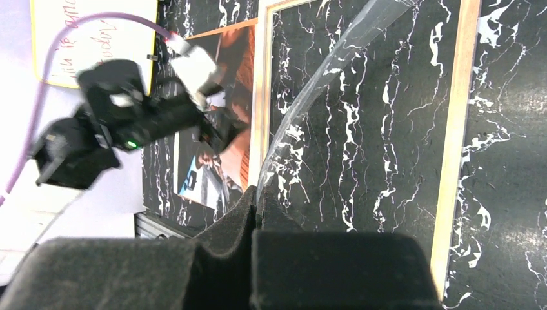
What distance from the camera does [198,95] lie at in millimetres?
382

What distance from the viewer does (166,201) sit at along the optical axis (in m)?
0.81

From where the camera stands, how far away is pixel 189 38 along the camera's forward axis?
67.8cm

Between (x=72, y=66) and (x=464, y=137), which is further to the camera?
(x=72, y=66)

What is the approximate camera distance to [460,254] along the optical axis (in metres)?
0.35

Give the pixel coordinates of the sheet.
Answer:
(322, 71)

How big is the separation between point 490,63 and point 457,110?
0.06 meters

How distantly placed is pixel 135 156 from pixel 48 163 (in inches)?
24.21

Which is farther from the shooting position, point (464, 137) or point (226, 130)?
point (226, 130)

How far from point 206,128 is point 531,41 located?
1.341 ft

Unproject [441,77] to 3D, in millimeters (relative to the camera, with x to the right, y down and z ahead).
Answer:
(210, -101, 347)

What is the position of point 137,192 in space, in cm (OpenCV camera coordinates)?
(-46.0, 11.7, 94.0)

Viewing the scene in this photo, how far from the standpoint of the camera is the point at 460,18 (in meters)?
0.33

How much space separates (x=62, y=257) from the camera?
3.2 cm

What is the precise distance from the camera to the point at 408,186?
1.255ft

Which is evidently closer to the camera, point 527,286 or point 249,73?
point 527,286

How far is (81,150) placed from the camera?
32.4cm

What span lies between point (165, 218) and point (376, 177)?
647 mm
